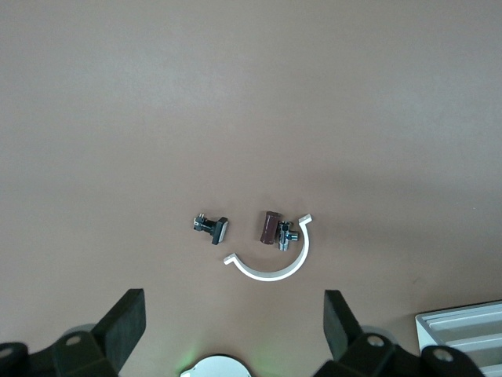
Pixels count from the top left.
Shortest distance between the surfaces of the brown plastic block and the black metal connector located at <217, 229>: 7.0cm
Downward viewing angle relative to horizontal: 78 degrees
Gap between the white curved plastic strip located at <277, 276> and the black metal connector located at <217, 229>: 3.8cm
